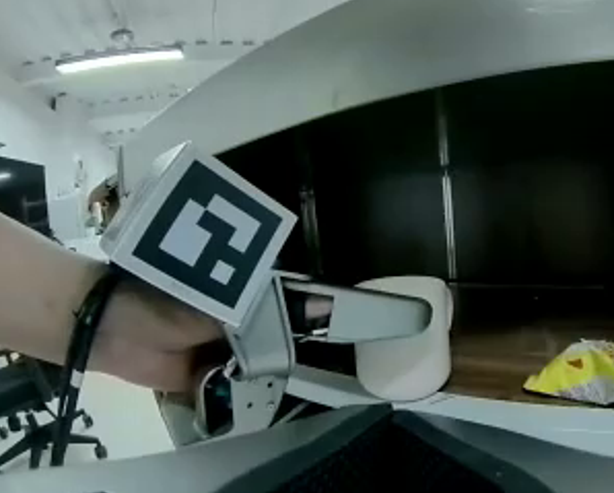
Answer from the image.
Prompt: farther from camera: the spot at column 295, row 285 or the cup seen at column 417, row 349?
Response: The cup seen at column 417, row 349, it's more distant.

